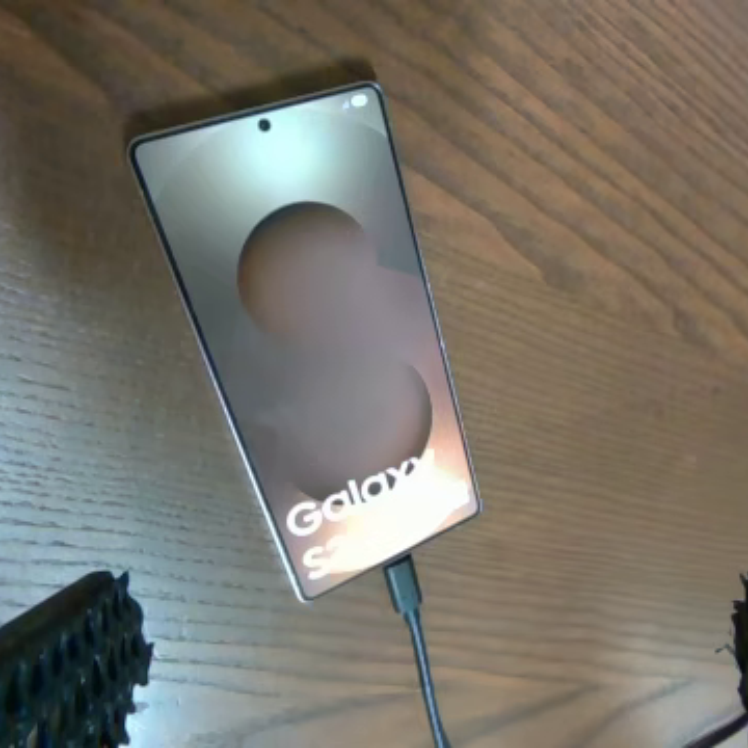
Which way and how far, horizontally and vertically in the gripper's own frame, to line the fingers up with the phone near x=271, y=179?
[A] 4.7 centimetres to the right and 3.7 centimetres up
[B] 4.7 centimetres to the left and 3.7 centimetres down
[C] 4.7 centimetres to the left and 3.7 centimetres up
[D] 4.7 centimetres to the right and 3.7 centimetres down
C

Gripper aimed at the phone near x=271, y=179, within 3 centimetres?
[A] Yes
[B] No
B

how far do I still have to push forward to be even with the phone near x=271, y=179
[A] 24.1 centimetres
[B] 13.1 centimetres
B

